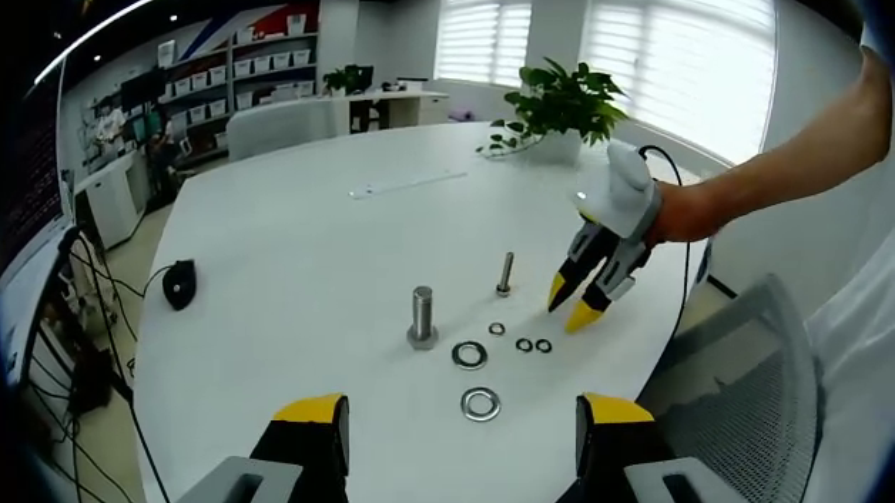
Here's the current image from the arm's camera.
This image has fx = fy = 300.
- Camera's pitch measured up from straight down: 56°
